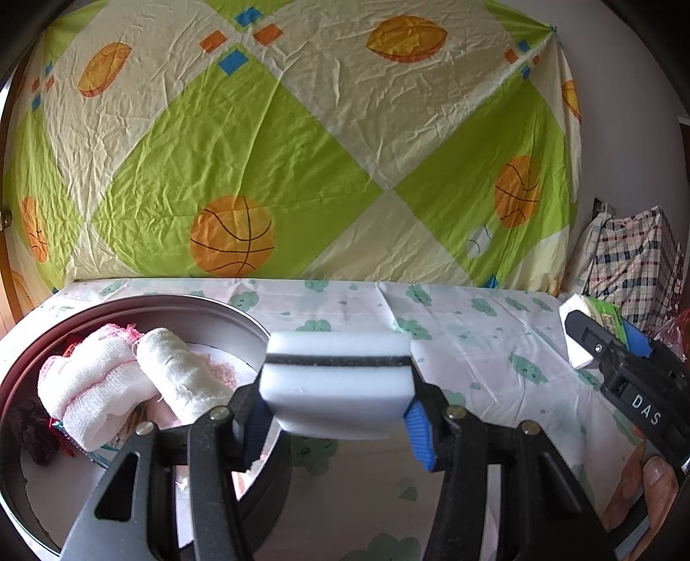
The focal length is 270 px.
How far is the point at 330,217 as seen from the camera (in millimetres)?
404

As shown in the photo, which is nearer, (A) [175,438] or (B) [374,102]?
(A) [175,438]

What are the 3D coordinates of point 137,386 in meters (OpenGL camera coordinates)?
(-0.125, -0.057, -0.123)

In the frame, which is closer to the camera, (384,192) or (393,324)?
(393,324)

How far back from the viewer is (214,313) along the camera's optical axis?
0.752ft

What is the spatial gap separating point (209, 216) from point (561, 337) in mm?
617

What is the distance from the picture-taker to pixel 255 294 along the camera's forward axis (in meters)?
0.40

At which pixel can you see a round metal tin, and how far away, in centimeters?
[242,317], 21.3 centimeters

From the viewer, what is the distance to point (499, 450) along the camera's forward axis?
0.199 feet

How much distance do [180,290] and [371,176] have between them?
363 millimetres

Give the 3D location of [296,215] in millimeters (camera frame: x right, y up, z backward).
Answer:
(-64, 122, -391)

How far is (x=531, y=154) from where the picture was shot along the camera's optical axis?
377mm

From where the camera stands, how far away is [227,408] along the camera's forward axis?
7.9 cm

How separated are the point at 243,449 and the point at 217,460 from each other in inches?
0.50

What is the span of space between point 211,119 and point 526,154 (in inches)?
22.81

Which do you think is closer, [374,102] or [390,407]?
[390,407]

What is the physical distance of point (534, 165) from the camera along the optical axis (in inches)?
15.28

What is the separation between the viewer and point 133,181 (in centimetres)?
30.9
